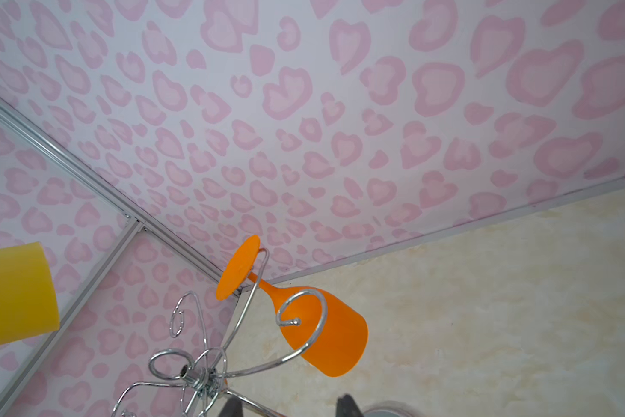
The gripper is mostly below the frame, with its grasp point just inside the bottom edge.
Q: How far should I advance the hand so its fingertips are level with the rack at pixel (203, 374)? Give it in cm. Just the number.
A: 10.8
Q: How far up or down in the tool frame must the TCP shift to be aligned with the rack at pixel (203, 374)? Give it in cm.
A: down 10.7
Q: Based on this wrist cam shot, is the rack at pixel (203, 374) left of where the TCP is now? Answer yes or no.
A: yes
